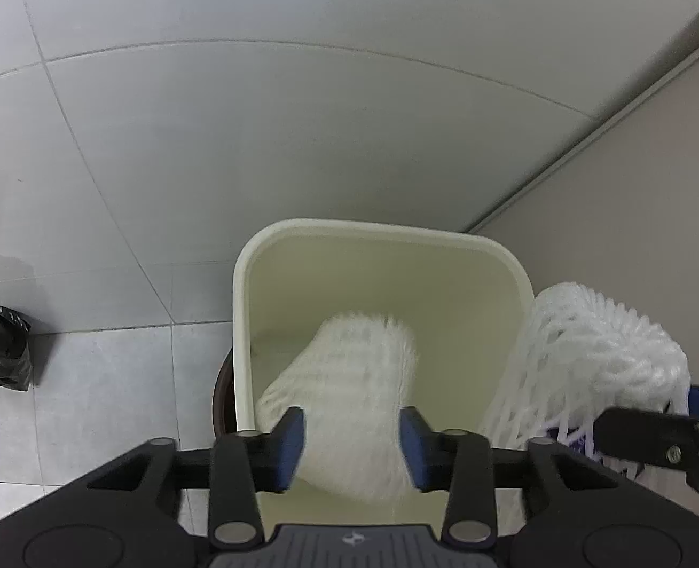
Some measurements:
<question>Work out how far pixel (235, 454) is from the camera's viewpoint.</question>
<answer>8.1 centimeters</answer>
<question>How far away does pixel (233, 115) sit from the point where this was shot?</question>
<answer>20.3 centimeters</answer>
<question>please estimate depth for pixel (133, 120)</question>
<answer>18.5 centimeters</answer>
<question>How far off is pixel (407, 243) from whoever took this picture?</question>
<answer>29.2 centimeters</answer>
